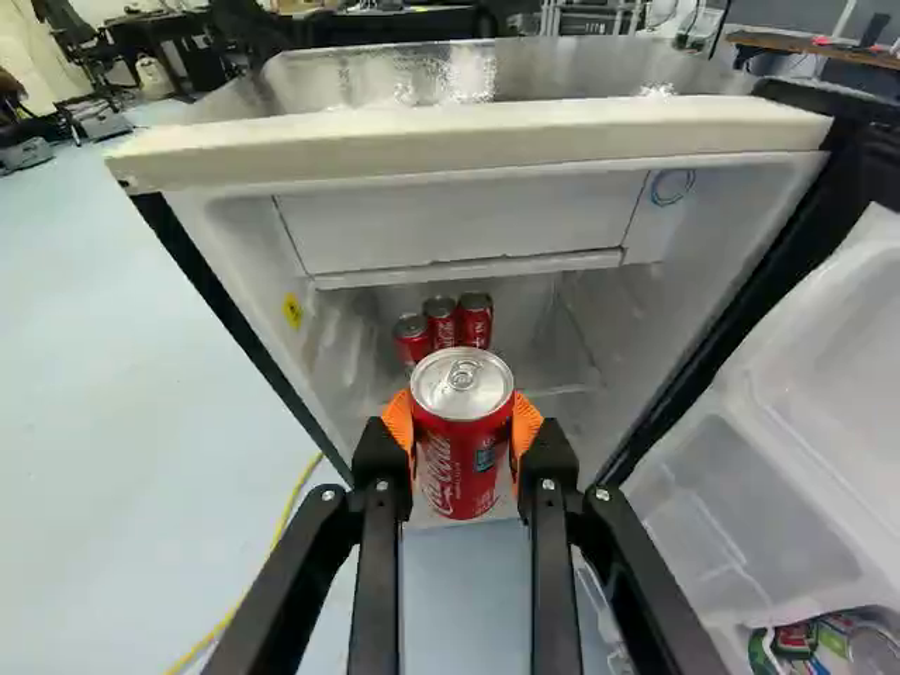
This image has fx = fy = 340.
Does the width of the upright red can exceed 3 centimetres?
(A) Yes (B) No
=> A
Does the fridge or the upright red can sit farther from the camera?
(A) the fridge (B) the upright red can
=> A
